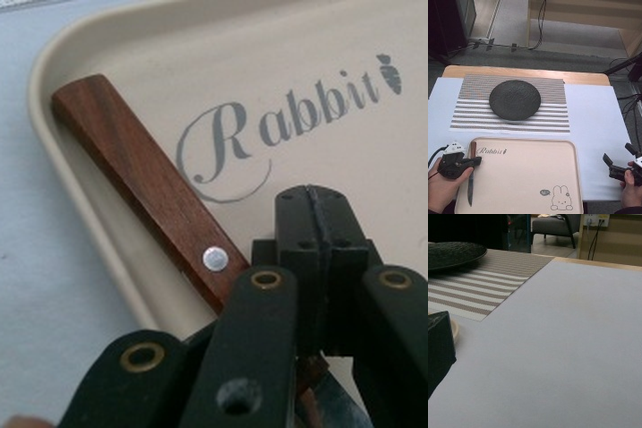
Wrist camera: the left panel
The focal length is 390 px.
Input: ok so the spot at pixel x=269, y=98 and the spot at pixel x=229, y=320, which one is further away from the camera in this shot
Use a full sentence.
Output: Between the spot at pixel x=269, y=98 and the spot at pixel x=229, y=320, the greater distance from the camera belongs to the spot at pixel x=269, y=98.
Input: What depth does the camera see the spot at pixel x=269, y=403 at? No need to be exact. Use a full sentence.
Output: The spot at pixel x=269, y=403 is at a depth of 0.05 metres.
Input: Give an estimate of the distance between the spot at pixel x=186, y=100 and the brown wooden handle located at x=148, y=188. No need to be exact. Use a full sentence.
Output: The distance separating the spot at pixel x=186, y=100 and the brown wooden handle located at x=148, y=188 is roughly 0.04 metres.
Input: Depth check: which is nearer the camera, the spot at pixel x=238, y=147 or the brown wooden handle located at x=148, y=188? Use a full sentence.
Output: Depth-wise, of the spot at pixel x=238, y=147 and the brown wooden handle located at x=148, y=188, the nearer is the brown wooden handle located at x=148, y=188.
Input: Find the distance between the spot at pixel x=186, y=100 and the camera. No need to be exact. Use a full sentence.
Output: By my estimate, the spot at pixel x=186, y=100 is 0.12 metres from the camera.
